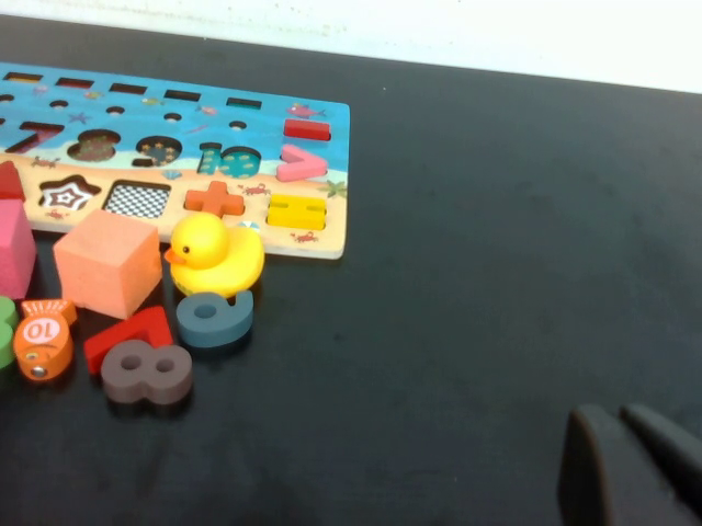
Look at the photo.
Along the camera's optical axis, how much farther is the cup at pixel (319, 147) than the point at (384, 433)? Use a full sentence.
I can't find the cup in this picture.
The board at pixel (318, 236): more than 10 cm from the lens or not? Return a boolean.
true
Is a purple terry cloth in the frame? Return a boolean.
false
